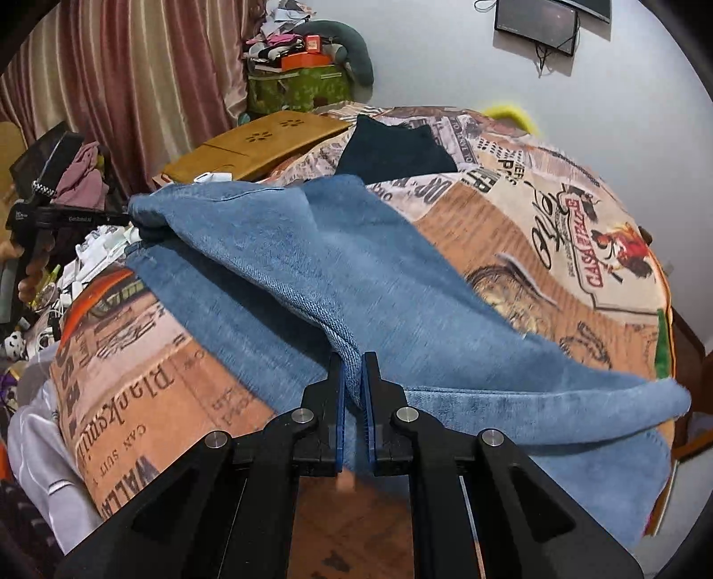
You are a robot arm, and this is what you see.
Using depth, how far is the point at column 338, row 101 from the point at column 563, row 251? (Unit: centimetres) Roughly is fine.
162 centimetres.
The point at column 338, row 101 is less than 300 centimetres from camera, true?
Yes.
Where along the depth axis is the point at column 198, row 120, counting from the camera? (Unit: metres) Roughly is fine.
1.23 metres.
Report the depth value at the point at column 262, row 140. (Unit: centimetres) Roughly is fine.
67 centimetres.
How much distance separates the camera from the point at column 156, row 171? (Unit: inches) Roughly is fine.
47 inches.
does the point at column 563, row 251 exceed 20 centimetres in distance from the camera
Yes.
